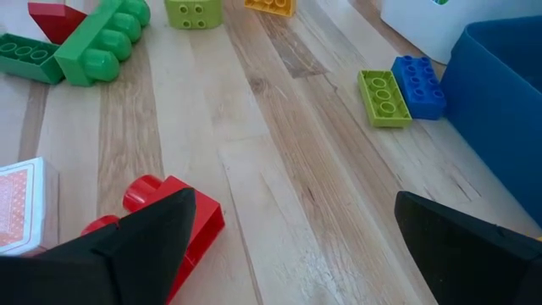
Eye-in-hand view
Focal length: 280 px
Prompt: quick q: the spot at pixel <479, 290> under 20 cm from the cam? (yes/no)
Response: yes

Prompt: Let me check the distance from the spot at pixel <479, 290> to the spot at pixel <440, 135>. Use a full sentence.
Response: The spot at pixel <440, 135> lies at a distance from the spot at pixel <479, 290> of about 19.9 cm.

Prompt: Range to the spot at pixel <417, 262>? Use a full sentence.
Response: From the look of it, the spot at pixel <417, 262> is 9.3 cm from the camera.

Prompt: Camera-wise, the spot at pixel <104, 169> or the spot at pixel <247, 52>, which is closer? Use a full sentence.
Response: For the spot at pixel <104, 169> versus the spot at pixel <247, 52>, closer to the camera is the spot at pixel <104, 169>.

